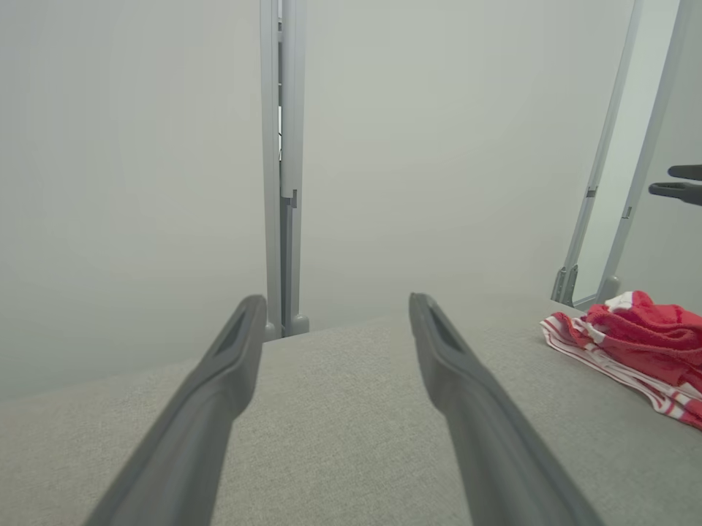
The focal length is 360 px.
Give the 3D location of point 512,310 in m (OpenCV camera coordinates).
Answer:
(0.248, 0.074, 0.551)

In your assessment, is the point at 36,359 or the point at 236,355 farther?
the point at 36,359

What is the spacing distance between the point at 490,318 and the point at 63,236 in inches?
24.97

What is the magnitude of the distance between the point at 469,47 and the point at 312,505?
864 millimetres

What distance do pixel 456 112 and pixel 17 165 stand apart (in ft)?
2.588

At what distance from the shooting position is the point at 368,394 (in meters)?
0.328

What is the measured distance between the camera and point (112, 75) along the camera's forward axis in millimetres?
491

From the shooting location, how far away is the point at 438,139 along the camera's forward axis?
0.807m

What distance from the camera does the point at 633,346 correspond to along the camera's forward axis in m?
0.364

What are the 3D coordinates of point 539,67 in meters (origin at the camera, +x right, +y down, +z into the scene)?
(0.455, -0.473, 0.882)

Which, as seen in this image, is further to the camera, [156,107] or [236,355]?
[156,107]

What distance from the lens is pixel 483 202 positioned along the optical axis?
3.075 feet

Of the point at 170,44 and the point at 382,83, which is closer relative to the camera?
the point at 170,44

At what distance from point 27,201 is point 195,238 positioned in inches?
9.03

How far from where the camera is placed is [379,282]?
0.862m

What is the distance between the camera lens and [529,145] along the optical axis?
0.950 metres

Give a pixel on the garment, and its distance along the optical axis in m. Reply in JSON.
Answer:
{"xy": [665, 351], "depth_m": 0.345}

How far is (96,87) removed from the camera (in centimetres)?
48.4
